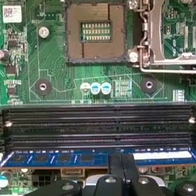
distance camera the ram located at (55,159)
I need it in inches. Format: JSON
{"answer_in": 7}

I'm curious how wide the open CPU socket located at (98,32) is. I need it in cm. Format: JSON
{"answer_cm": 4}

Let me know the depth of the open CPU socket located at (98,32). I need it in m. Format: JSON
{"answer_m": 0.18}

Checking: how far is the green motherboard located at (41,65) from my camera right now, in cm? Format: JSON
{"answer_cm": 19}

